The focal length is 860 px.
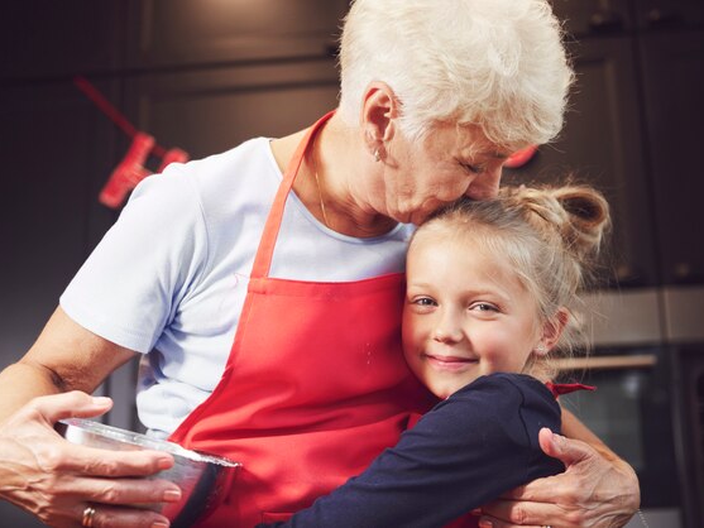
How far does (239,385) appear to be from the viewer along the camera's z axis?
3.34 feet

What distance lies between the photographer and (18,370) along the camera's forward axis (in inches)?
38.9

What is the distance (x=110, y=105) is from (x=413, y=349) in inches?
63.4

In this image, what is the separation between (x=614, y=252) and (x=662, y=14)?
655mm

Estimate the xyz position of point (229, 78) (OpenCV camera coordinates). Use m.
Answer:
(-0.34, -0.52, 2.40)

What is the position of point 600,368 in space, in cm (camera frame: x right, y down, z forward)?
(61, 25, 211)

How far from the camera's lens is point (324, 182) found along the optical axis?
1.16 metres

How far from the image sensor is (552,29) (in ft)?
3.62

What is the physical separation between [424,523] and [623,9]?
183cm

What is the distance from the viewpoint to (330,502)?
2.96ft

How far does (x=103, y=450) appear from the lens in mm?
788

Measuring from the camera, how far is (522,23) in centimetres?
105

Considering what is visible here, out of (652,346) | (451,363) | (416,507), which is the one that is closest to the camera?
(416,507)

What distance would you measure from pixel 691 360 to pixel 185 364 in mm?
1494

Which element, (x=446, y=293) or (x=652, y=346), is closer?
(x=446, y=293)

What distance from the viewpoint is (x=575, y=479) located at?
3.22ft

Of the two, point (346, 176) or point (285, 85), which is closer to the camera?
point (346, 176)

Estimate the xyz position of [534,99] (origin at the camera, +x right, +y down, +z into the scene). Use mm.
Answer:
(217, -197, 1031)

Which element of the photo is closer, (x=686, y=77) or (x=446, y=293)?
(x=446, y=293)

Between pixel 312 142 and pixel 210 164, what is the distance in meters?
0.17

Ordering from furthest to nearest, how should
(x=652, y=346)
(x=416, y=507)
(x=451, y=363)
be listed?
(x=652, y=346) → (x=451, y=363) → (x=416, y=507)

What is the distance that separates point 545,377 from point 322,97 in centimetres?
134

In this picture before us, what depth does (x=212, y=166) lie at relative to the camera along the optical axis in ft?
3.55
